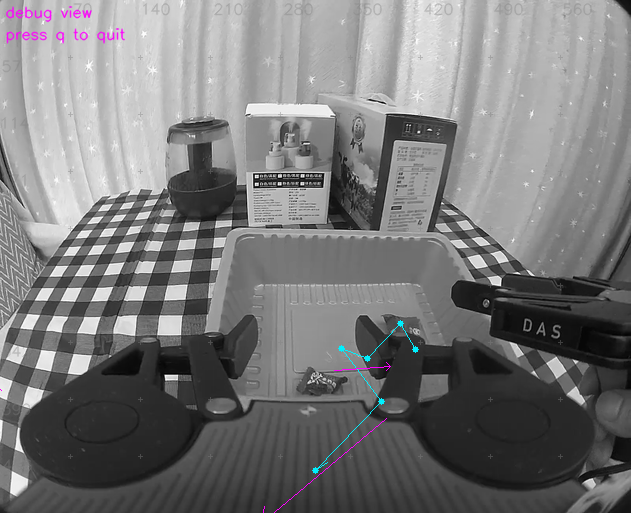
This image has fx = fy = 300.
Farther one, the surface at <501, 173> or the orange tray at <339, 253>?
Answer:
The surface at <501, 173>, I'd say.
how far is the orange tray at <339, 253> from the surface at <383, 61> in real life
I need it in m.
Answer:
Estimated: 0.548 m.
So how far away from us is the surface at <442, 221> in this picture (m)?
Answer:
Around 0.527 m.
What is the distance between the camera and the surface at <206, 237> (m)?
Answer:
0.441 m.
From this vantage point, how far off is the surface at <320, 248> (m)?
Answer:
0.341 m or so.
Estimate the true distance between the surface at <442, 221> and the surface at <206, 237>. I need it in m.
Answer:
It's about 0.431 m.
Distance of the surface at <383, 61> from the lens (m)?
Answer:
Estimated at 0.597 m.
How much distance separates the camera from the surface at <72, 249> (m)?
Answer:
I'd estimate 0.386 m.
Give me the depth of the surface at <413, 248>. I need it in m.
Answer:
About 0.351 m.
